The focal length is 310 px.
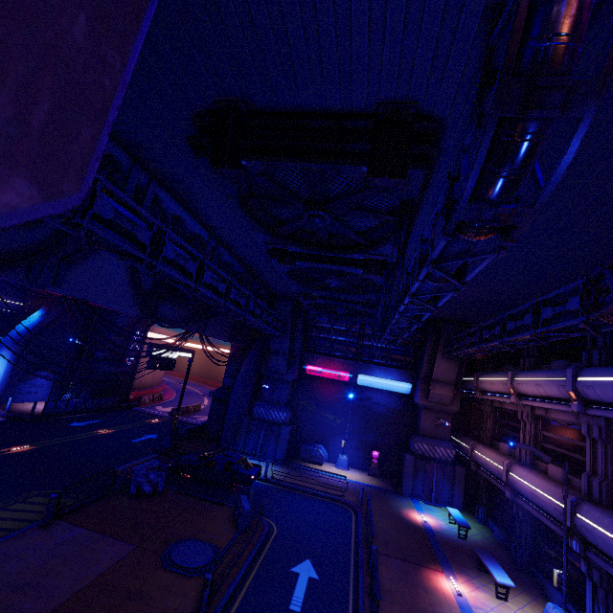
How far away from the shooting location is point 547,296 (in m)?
10.1

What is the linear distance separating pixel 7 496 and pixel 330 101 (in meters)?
19.4

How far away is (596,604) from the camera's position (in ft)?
34.6

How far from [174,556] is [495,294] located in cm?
1756

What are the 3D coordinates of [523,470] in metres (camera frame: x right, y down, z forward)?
(10.34, 7.83, 14.60)

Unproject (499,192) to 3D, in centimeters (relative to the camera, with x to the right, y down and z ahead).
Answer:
(270, -159, 429)

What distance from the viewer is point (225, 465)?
57.7ft

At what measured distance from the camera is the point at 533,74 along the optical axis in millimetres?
3441

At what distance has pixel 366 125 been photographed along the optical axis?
6102 millimetres

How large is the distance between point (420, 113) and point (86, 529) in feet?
56.5

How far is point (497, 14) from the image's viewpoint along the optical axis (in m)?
4.16

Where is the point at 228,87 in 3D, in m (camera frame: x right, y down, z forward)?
(-1.60, -4.50, 6.30)

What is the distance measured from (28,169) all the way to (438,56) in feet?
19.6

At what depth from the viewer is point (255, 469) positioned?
1800cm

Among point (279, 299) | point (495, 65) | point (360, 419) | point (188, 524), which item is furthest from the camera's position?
point (360, 419)

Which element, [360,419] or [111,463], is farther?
[360,419]

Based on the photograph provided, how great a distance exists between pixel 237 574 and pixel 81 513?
7077mm

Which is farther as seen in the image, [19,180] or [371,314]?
[371,314]

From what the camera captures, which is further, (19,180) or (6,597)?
(6,597)

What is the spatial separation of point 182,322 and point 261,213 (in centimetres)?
895

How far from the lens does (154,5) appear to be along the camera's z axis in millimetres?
2117

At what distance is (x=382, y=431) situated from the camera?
86.2ft

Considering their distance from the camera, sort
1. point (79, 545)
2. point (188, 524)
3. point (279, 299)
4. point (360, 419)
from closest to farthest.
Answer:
1. point (79, 545)
2. point (188, 524)
3. point (279, 299)
4. point (360, 419)
